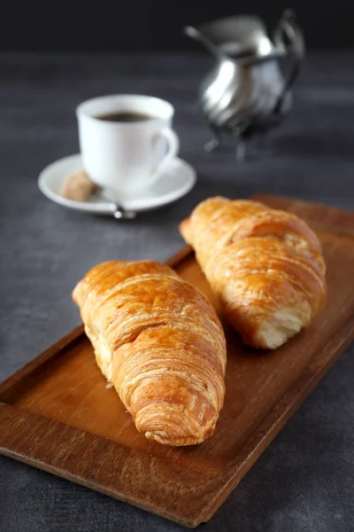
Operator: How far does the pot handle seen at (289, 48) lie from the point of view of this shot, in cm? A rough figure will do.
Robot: About 109 cm.
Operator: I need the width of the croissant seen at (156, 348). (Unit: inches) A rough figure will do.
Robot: I'd estimate 3 in.
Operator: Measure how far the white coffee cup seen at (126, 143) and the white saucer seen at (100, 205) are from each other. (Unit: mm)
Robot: Approximately 58 mm.
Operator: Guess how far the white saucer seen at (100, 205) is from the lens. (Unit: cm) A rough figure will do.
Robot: It's roughly 99 cm from the lens.
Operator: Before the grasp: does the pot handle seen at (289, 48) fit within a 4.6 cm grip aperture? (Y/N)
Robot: Y.
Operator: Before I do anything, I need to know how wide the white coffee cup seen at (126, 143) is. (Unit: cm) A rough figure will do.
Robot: I'd say 9 cm.
